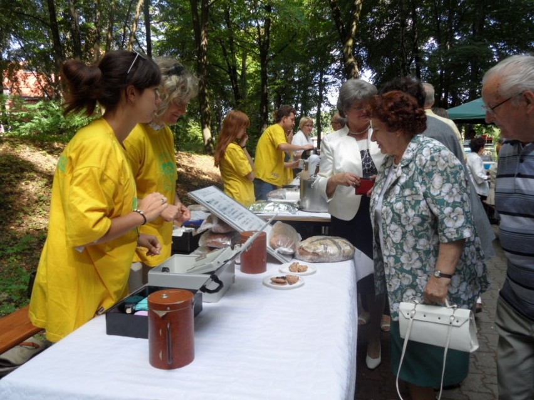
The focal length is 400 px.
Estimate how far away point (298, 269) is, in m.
1.918
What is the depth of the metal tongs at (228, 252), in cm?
145.4
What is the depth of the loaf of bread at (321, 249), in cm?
208.6
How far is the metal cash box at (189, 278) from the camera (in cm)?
146.0
